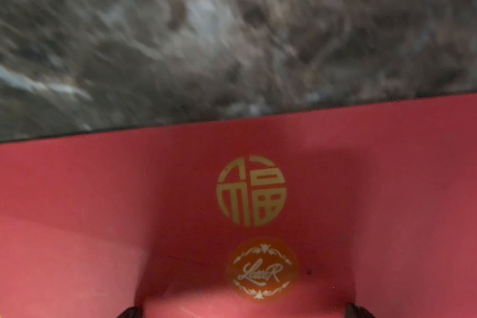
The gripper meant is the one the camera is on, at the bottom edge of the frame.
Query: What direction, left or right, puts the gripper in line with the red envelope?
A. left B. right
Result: B
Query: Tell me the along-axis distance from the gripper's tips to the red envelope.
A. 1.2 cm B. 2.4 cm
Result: A
